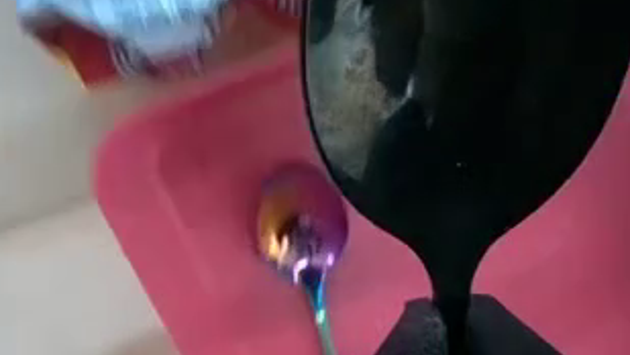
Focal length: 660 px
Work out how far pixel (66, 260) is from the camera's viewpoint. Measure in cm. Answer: 24.5
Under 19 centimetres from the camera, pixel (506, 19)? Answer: Yes
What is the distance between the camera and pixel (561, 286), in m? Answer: 0.280
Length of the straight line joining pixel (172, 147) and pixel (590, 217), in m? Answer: 0.176
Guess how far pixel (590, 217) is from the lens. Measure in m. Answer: 0.278
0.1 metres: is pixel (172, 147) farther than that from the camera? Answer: Yes
